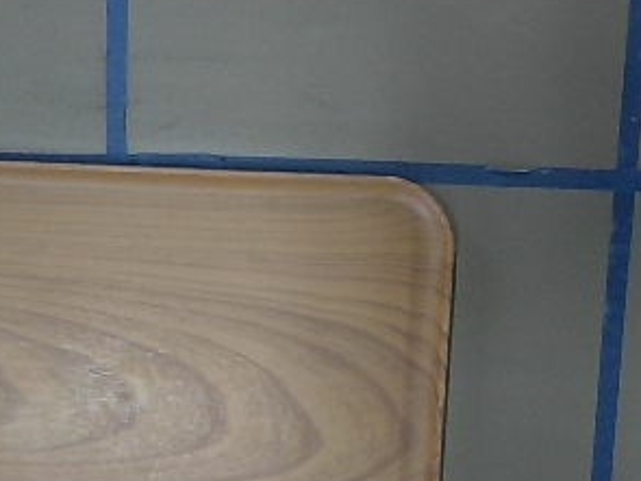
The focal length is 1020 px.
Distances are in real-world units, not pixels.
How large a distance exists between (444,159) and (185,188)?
0.124 metres

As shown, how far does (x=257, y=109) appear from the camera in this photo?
48.9 centimetres

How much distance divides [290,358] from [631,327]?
0.165 m

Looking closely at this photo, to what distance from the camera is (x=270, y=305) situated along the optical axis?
0.491m

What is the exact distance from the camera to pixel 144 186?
0.489 m

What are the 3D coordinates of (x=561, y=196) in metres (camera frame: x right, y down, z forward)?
(0.114, -0.020, 0.490)

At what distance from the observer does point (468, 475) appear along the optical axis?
1.631 ft

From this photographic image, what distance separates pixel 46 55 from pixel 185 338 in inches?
5.92

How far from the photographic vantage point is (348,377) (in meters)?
0.492

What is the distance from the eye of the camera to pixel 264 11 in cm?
48.6

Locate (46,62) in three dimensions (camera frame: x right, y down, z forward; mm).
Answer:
(-131, -85, 488)

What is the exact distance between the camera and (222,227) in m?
0.489

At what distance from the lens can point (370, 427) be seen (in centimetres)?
49.3

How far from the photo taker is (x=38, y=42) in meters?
0.487

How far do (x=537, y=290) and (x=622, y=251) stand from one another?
0.143ft

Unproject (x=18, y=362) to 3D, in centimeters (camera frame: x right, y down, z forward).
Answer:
(-14.9, 6.0, 49.3)

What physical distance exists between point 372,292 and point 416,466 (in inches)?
3.47

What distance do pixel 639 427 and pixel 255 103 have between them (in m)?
0.243
